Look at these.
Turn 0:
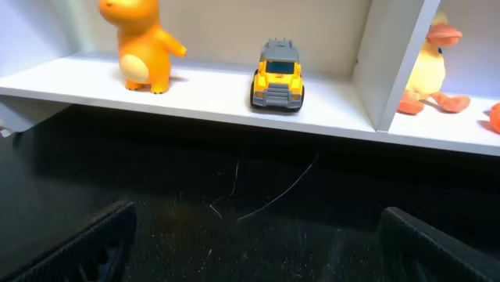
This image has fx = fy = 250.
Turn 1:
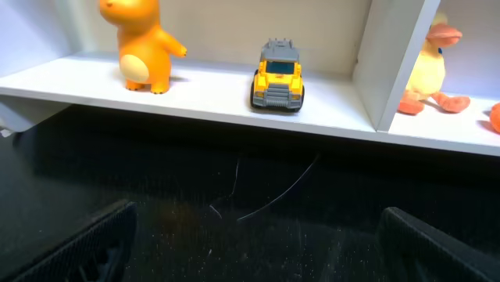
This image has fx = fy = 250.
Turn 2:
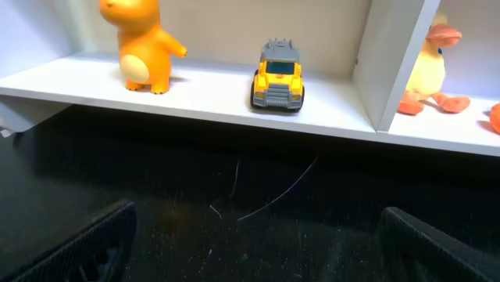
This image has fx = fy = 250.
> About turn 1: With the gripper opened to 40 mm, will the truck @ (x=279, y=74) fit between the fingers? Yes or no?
No
